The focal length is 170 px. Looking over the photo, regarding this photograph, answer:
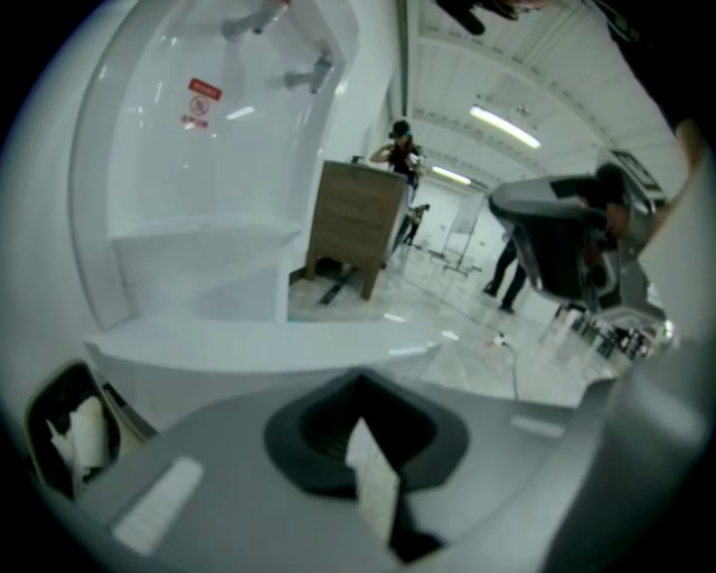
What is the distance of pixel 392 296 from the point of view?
1228 mm

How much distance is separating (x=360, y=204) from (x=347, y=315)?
59.6cm

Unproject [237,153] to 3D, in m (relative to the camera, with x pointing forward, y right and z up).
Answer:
(0.126, -0.127, 0.139)

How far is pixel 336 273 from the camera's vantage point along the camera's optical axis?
1.308 meters

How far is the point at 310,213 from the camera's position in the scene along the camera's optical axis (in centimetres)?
26.5

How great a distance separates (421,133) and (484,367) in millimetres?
4500

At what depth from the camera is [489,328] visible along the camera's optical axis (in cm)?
114.2

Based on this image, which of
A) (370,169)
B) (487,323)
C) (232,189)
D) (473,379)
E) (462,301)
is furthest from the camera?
(462,301)

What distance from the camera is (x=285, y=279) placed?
32.0cm

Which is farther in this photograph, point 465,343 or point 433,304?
point 433,304

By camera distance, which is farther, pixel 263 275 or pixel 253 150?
pixel 263 275

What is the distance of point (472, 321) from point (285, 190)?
1463 mm

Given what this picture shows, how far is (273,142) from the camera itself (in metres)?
0.158

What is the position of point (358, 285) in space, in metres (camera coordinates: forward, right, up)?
(1.213, -0.006, 0.004)

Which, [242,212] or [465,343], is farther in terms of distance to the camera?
[465,343]

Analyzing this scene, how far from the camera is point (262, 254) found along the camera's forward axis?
0.221m

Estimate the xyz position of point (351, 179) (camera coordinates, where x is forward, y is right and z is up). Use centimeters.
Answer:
(81.9, -4.1, 57.6)

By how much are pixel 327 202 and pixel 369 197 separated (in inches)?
9.52

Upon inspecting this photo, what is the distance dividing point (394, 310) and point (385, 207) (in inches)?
23.82

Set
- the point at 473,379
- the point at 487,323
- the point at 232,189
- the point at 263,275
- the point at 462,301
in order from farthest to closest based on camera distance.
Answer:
the point at 462,301, the point at 487,323, the point at 473,379, the point at 263,275, the point at 232,189

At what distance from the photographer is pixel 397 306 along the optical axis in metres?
1.107

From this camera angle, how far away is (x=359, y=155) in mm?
1231

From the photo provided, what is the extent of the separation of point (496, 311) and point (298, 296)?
6.495 feet
